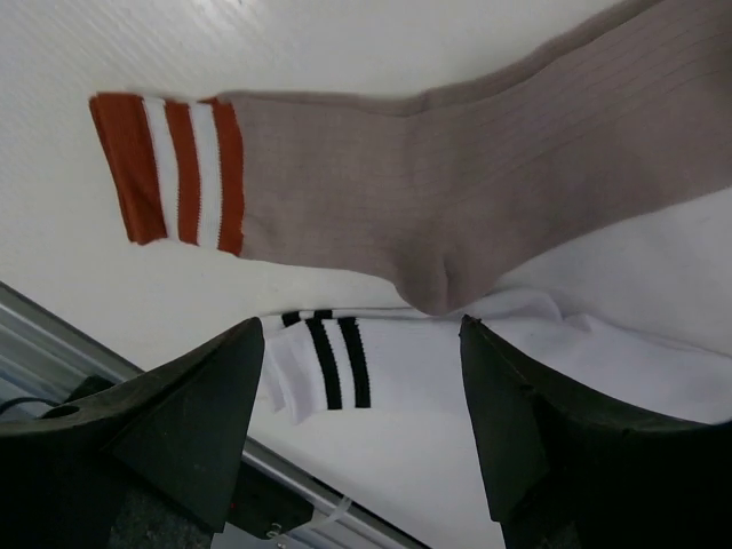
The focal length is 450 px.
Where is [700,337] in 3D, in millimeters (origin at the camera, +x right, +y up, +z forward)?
(167, -34, 229)

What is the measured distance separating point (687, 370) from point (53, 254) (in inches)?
13.56

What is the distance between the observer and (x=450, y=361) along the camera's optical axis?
0.799ft

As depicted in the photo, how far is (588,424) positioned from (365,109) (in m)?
0.150

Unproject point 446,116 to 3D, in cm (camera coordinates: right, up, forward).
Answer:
(2.8, 6.0, 17.4)

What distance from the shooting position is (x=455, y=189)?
18.9 centimetres

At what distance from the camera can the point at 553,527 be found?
0.073 metres

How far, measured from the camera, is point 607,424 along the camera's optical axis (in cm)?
6.3

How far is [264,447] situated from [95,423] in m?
0.281

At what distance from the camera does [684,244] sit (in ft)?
0.659

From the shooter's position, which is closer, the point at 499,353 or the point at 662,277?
the point at 499,353

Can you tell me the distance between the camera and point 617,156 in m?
0.174

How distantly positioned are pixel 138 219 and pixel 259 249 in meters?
0.055

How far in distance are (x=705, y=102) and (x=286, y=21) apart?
0.155m

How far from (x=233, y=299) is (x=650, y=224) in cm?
20.8

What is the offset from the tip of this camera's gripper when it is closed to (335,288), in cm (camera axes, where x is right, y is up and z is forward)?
(-1.5, 1.0, 8.6)

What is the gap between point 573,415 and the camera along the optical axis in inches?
2.77

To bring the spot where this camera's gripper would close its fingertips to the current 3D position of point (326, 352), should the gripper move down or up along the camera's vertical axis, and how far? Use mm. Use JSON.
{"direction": "down", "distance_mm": 26}

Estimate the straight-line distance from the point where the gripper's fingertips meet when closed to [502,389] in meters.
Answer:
0.062

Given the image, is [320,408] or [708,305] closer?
[708,305]

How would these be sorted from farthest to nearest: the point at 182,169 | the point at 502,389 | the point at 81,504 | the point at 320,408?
1. the point at 320,408
2. the point at 182,169
3. the point at 502,389
4. the point at 81,504

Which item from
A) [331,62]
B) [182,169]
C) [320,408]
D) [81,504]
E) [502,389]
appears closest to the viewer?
[81,504]

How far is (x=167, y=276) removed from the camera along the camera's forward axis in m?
0.242

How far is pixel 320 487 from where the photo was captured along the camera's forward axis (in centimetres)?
34.8

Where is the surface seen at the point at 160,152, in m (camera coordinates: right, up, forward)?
(-0.092, 0.051, 0.193)

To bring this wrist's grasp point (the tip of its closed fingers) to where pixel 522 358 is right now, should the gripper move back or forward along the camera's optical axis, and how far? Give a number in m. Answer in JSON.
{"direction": "back", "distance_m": 0.043}

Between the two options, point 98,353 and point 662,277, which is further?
point 98,353
